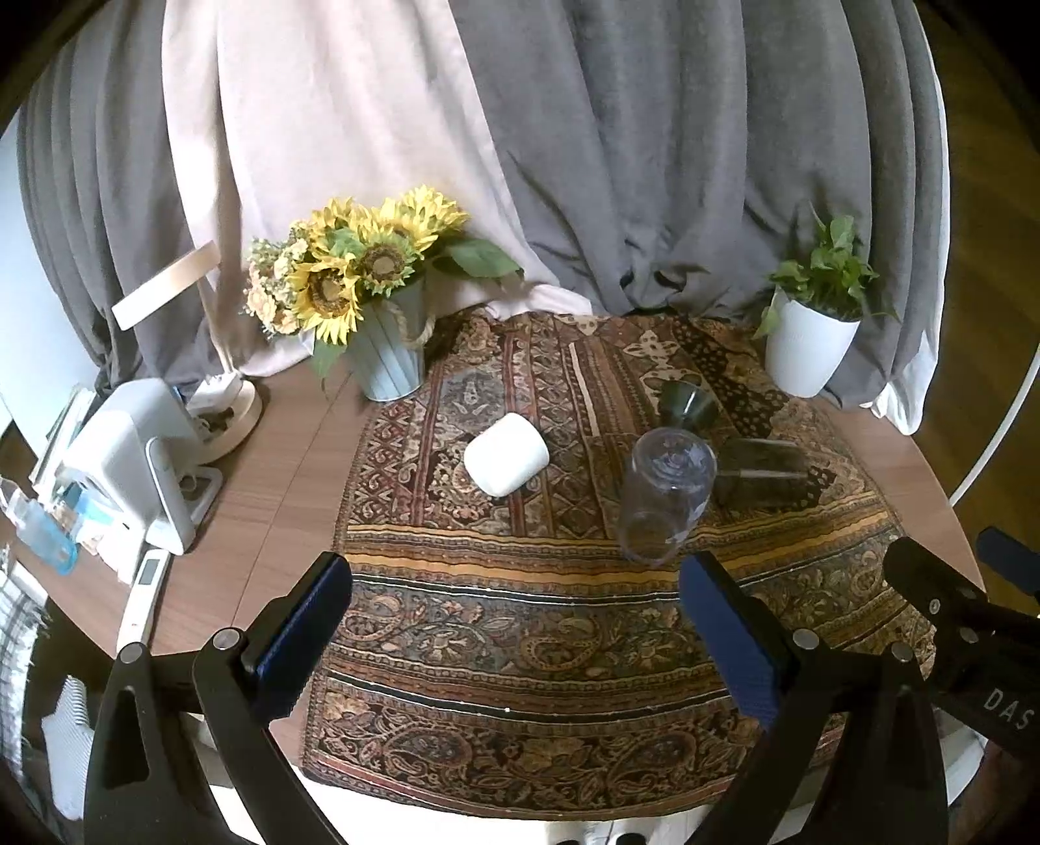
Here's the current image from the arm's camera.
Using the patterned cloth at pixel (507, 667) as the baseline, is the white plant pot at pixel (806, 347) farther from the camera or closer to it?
farther

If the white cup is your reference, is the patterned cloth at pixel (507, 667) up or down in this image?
down

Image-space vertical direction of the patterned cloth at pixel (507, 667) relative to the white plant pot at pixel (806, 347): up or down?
down

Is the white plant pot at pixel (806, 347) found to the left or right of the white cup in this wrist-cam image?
right

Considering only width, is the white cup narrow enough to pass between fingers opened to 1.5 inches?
no

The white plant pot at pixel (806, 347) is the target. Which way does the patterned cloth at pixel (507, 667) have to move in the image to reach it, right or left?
right

